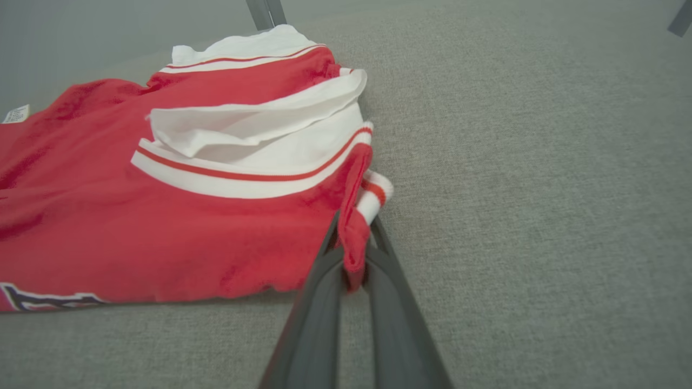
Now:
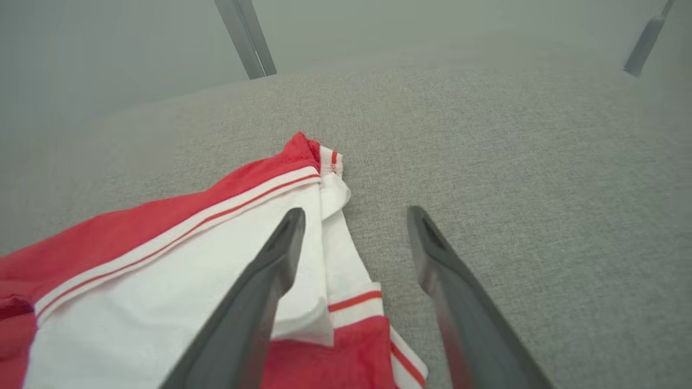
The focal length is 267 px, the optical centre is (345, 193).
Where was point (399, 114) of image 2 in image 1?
[432, 62]
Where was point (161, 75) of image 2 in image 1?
[167, 28]
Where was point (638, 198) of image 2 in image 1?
out of view
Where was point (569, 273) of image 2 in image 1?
[625, 231]
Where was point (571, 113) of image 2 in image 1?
[622, 68]
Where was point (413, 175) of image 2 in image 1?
[450, 124]
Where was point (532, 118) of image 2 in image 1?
[580, 71]
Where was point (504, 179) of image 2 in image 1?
[552, 131]
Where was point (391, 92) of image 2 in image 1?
[422, 40]
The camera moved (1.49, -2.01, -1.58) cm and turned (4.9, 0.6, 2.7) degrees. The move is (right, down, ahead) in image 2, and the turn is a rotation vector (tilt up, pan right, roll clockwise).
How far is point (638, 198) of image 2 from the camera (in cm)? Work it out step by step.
Match in image 1: out of view, so can't triangulate
Depth ~ 15.5 cm
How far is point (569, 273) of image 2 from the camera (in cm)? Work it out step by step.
Match in image 1: (625, 231)
Lens distortion: too large to triangulate
Depth ~ 13.5 cm
